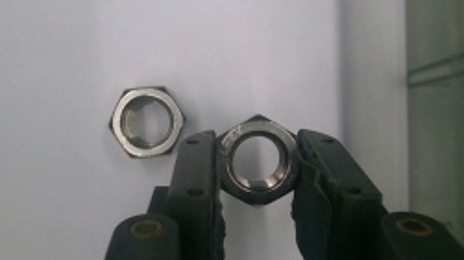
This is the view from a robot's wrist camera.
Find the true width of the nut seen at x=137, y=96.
approximately 2.1 cm
